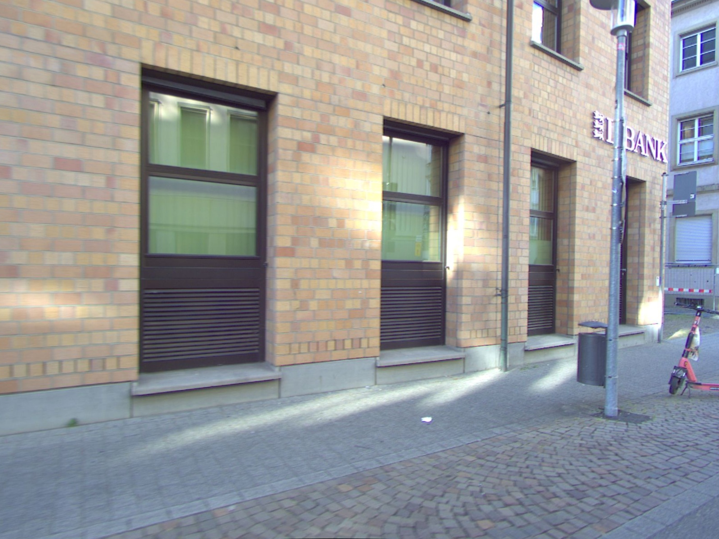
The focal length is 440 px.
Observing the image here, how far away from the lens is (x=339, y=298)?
5712 mm

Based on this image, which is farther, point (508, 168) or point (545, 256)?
point (545, 256)

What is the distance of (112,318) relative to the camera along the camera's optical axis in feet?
14.0

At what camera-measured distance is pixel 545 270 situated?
8732mm

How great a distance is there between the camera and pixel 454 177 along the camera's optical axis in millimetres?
6822

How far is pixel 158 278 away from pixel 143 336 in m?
0.63

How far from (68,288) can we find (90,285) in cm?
19

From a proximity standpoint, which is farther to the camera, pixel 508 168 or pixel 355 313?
pixel 508 168

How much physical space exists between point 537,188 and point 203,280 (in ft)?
22.3

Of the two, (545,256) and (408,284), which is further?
(545,256)

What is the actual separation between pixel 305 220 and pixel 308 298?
0.92 meters

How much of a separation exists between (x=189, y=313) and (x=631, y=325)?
9371mm

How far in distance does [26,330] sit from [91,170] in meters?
1.55

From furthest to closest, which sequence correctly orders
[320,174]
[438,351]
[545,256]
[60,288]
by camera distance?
[545,256], [438,351], [320,174], [60,288]

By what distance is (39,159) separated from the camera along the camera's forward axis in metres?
3.92

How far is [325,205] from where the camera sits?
554cm

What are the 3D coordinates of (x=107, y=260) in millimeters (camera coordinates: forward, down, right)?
(4271, -83, -2504)

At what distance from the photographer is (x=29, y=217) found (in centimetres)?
391

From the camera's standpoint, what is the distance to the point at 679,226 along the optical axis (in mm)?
20669

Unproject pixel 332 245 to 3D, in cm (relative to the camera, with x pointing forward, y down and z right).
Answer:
(558, -29, -34)

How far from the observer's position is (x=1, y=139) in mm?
3804

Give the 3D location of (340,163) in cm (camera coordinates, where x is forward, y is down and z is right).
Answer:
(568, -131, -25)

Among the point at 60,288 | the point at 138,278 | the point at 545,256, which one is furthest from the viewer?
the point at 545,256
